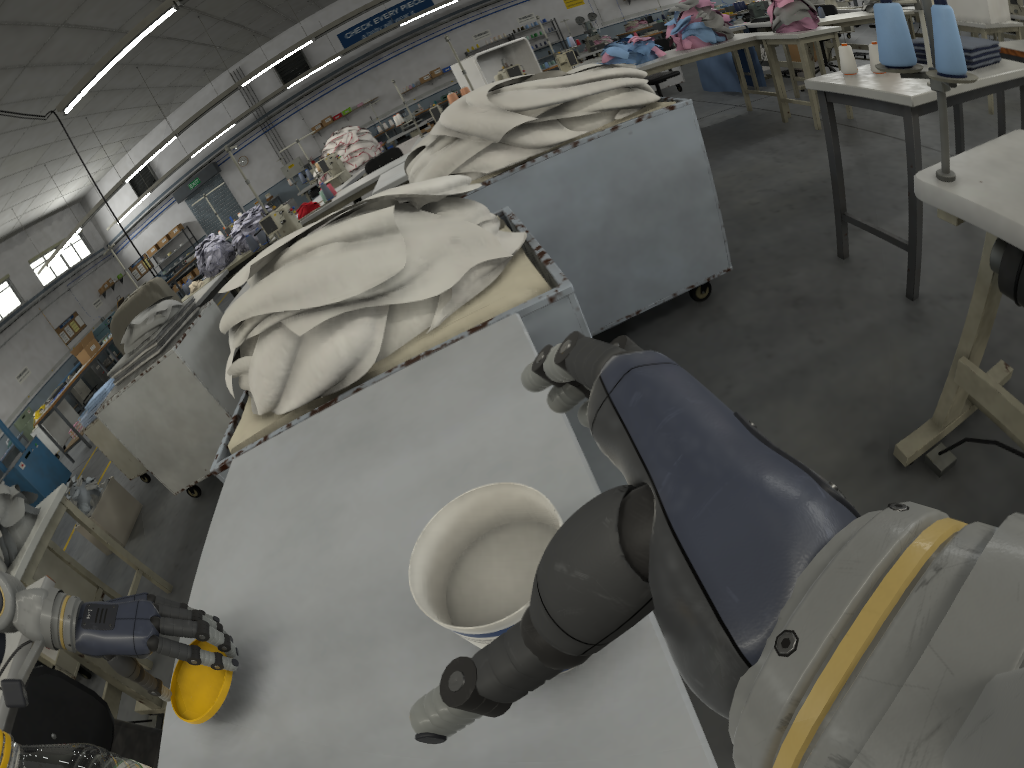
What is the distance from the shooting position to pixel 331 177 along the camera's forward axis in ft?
14.007

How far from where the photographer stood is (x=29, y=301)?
7.415 m

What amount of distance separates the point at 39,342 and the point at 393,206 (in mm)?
13041

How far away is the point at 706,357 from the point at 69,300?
1461.8 cm

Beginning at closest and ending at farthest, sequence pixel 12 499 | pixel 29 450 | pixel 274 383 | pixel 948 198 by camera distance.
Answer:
pixel 948 198, pixel 274 383, pixel 12 499, pixel 29 450

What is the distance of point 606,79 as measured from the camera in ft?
4.317

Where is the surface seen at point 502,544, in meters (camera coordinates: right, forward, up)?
(-0.007, 0.330, -0.114)

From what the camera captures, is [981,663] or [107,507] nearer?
[981,663]

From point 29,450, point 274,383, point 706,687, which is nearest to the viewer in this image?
point 706,687

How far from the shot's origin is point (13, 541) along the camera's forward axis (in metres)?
1.119

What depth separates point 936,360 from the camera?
3.633ft

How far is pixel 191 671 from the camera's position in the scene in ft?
1.272

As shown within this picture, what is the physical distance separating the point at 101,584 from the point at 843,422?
3326 millimetres

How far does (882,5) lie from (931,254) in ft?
5.085

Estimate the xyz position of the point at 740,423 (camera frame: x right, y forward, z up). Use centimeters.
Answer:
(5.2, 10.2, -0.9)

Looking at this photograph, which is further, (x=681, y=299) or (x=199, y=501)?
(x=199, y=501)

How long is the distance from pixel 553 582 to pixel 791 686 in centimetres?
6.2

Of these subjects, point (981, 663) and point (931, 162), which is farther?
point (931, 162)

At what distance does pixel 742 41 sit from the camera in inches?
107.58

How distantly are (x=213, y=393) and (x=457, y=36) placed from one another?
12266 millimetres

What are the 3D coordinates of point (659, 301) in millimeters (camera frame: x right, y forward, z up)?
(545, 1707, 305)

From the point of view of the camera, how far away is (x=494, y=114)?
50.95 inches

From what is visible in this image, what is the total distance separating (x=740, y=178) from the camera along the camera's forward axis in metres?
2.571
